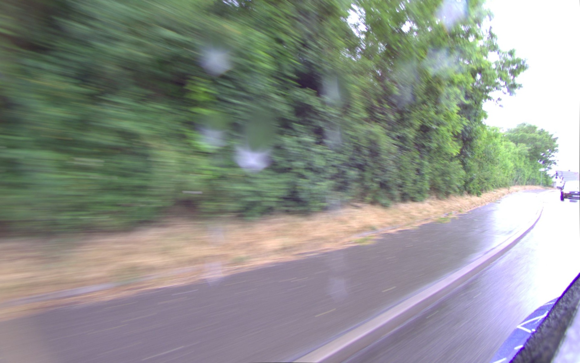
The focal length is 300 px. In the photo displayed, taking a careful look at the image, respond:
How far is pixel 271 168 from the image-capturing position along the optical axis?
6.27 metres

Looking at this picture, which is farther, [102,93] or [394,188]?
[394,188]

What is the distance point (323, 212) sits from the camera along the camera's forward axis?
7.21 meters

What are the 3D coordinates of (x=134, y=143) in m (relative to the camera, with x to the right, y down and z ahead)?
(-2.11, -0.46, 4.18)

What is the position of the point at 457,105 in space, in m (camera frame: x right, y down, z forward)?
(8.16, -3.33, 14.24)

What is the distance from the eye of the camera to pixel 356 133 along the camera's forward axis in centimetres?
755

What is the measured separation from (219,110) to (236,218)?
1913 millimetres

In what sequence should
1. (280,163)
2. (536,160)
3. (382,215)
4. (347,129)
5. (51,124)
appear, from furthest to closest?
1. (536,160)
2. (382,215)
3. (347,129)
4. (280,163)
5. (51,124)

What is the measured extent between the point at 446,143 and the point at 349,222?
762cm

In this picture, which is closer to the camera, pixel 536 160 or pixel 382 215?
pixel 382 215

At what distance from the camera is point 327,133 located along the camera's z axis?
7214mm

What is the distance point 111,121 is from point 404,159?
336 inches

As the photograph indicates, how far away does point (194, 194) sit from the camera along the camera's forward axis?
17.2 feet

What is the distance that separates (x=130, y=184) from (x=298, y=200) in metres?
3.50

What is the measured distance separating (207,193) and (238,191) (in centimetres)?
51

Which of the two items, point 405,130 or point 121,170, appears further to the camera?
point 405,130

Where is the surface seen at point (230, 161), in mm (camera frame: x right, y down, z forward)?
(-1000, -289, 5348)

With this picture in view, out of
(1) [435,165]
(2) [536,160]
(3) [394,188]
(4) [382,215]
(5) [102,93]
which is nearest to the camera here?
(5) [102,93]

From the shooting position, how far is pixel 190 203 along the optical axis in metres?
5.38

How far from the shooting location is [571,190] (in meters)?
23.2

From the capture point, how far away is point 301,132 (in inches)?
258

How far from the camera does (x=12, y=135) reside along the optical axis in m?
3.93

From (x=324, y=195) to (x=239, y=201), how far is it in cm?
240
